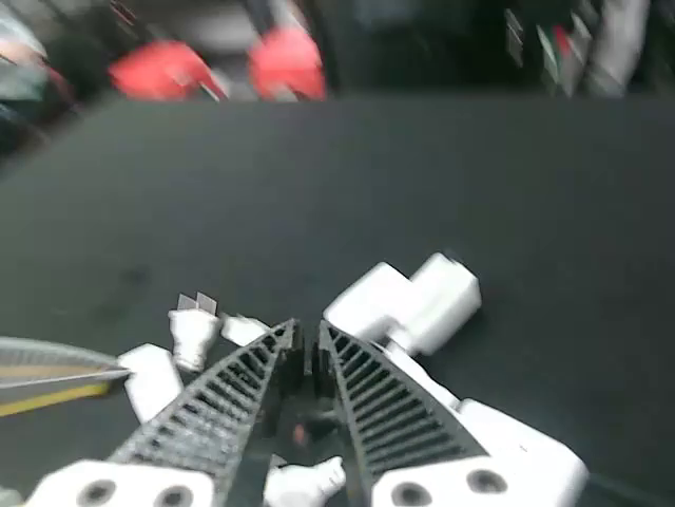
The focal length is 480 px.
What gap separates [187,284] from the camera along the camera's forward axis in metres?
0.355

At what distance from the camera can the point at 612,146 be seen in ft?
1.066

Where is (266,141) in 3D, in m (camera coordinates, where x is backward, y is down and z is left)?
(-0.457, -0.101, 0.062)

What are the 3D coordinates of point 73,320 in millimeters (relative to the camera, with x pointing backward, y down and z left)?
(-365, 56, 195)

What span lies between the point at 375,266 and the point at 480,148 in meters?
0.130

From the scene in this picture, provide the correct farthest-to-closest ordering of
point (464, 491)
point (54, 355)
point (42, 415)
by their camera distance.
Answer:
point (42, 415) > point (54, 355) > point (464, 491)

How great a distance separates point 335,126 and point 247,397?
37.1cm

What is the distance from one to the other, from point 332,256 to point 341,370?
22.6 centimetres

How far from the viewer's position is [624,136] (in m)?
0.327

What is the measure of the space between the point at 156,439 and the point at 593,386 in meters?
0.215

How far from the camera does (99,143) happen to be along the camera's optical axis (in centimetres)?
55.6

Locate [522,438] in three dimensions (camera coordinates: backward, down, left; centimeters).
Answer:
(-20.0, 8.0, -8.0)

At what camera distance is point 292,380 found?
122mm

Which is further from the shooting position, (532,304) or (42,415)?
(42,415)

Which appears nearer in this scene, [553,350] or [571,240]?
[553,350]

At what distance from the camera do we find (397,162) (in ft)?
1.247

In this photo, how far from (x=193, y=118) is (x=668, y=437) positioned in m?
0.493

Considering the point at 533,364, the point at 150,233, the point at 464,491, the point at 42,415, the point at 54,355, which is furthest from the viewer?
the point at 150,233

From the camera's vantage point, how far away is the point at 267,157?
437 mm

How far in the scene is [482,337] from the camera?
26.1cm

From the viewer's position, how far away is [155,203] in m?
0.440

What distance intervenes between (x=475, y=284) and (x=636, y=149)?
156 millimetres

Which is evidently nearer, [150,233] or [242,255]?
[242,255]
